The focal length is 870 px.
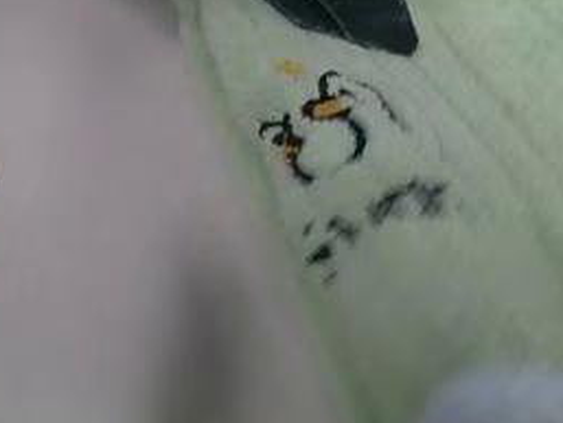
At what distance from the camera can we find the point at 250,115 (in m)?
0.20

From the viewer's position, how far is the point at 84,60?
20.3 centimetres

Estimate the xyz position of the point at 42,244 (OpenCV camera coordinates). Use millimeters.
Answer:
(-50, 7, 178)

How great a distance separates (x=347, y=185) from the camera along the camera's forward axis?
191 mm

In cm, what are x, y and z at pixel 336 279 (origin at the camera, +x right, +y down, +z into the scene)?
(1.1, 1.4, 18.2)

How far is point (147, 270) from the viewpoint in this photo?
18.0cm

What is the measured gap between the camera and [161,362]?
170 mm

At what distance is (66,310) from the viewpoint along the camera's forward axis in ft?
0.56

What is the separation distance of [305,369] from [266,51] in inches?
3.07

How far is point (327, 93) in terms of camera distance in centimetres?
20.2

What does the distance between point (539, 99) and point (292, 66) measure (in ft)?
0.19

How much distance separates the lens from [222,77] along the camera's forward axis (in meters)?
0.20

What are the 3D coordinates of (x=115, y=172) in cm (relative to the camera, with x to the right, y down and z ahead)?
(-3.7, -0.9, 18.9)

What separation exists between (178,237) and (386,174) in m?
0.05

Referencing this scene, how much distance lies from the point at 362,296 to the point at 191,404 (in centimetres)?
4.1

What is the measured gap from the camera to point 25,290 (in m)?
0.17
